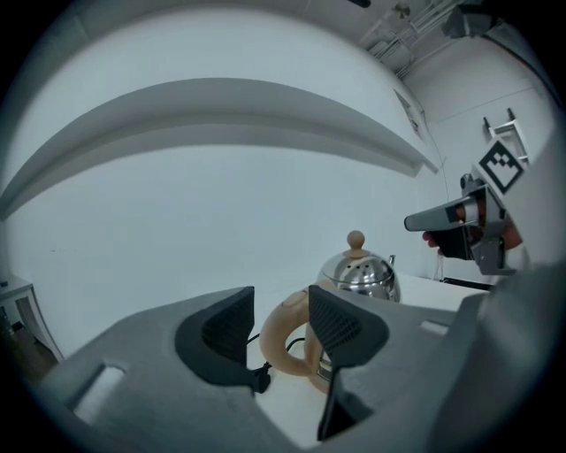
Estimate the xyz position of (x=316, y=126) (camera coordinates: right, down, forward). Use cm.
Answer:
(15.3, -45.8, 52.8)

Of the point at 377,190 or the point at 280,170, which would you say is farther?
the point at 377,190

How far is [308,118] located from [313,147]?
0.450ft

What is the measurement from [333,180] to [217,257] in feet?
1.826

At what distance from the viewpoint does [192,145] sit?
0.369 meters

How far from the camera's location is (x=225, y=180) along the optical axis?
413 mm

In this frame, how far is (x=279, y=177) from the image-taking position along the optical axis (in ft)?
1.551

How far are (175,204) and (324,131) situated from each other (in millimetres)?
683

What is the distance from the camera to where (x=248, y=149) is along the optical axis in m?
0.434

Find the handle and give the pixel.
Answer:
(282, 339)

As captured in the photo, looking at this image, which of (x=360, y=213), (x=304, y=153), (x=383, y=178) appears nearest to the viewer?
(x=304, y=153)

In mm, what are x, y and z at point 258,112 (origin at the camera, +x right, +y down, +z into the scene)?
(-97, -446, 435)

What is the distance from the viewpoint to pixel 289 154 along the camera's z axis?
0.486 meters

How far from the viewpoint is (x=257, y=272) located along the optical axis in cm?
45.1

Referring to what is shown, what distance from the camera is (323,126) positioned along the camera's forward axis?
1.774ft

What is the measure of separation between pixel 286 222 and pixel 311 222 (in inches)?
4.12

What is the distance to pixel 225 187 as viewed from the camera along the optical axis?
413mm

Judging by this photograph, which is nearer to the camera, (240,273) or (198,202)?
(198,202)
